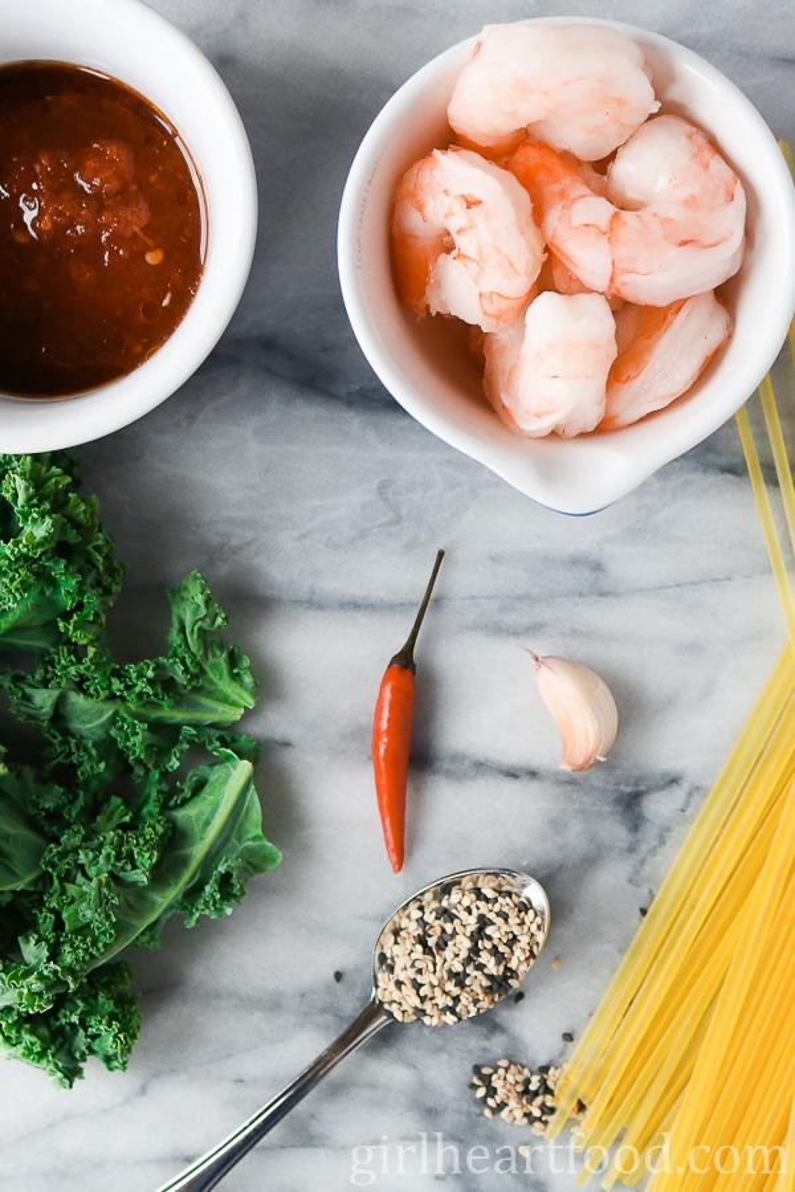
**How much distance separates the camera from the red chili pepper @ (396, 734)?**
That's 38.2 centimetres.

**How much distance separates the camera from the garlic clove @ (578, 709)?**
That's 37.8 centimetres.

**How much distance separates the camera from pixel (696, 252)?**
That's 32.6 centimetres.

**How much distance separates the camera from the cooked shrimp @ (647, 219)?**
That's 32.6 centimetres.

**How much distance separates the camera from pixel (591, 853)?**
That's 39.4 centimetres.

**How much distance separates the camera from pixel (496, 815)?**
That's 39.2 centimetres.

